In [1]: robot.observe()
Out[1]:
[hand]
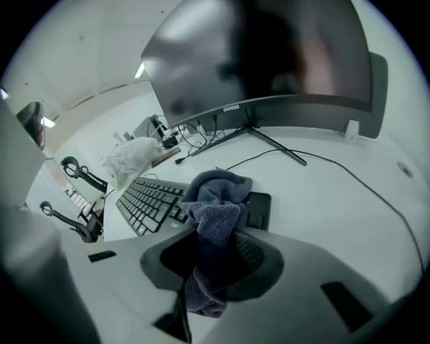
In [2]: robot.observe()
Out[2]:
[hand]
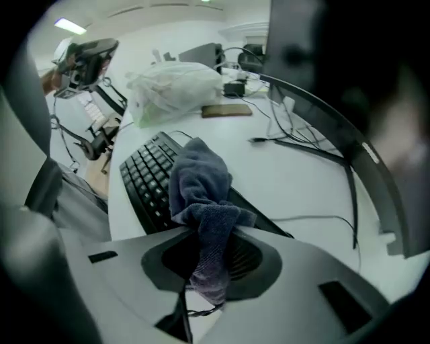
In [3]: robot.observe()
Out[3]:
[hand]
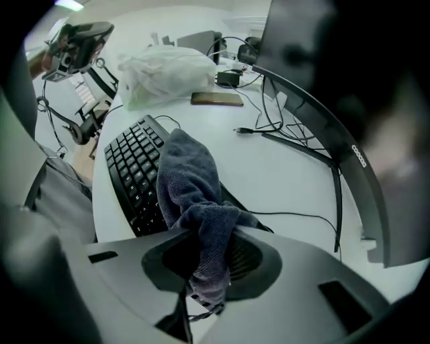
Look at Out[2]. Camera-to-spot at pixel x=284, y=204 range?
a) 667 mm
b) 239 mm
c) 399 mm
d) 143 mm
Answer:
d
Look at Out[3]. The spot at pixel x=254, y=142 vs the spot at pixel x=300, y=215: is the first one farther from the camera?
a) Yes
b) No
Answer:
a
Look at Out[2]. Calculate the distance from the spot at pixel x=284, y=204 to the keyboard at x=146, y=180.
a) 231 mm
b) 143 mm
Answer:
a
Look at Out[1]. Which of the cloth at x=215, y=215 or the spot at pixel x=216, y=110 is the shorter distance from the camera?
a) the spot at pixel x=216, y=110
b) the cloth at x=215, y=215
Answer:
b
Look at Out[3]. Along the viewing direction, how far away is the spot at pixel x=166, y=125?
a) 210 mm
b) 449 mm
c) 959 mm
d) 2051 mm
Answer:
a
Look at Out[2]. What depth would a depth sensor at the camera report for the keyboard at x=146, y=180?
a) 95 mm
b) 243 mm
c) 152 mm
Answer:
c
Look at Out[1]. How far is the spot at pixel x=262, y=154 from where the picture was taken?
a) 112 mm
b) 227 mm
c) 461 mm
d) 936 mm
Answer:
b
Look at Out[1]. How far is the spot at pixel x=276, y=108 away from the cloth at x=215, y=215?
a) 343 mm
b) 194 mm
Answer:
a
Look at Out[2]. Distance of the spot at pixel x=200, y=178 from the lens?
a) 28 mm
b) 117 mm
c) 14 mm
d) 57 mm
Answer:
b
